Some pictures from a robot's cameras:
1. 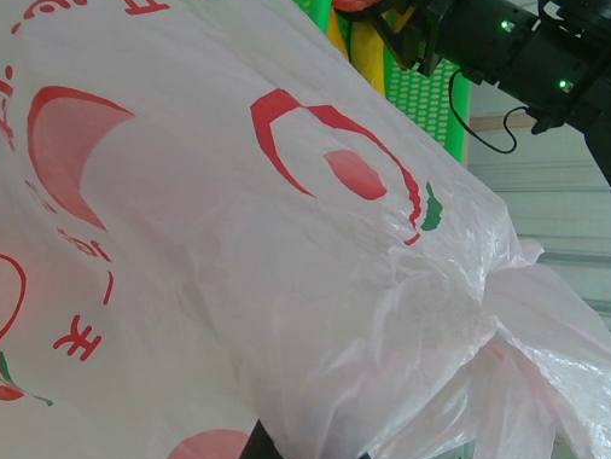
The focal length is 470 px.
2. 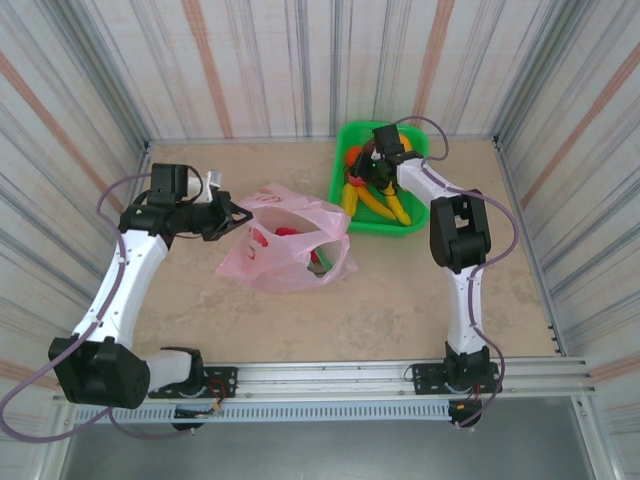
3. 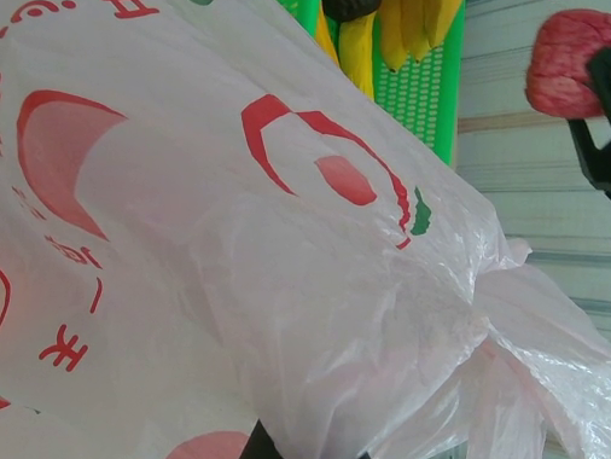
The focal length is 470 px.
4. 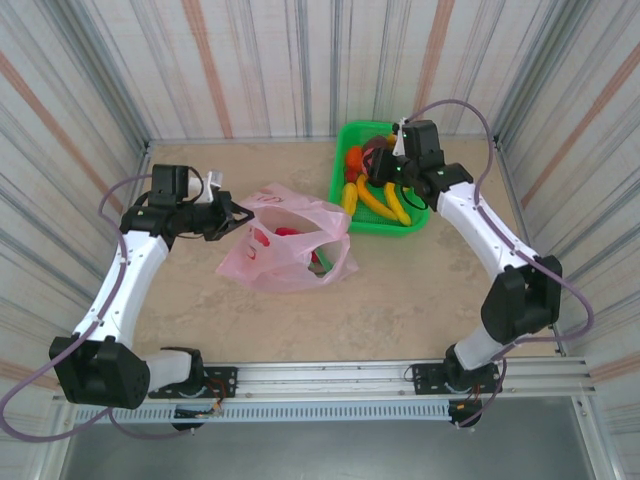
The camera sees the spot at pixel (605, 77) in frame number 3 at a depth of 10.8 inches.
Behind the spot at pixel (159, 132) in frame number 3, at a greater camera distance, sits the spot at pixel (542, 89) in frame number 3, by 7.9 inches.
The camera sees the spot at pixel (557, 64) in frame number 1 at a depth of 13.1 inches.
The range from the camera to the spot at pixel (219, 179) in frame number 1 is 3.9 inches.
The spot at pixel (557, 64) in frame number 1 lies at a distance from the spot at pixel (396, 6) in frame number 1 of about 4.8 inches.
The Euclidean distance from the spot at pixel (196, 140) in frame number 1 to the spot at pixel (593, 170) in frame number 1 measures 31.0 inches.
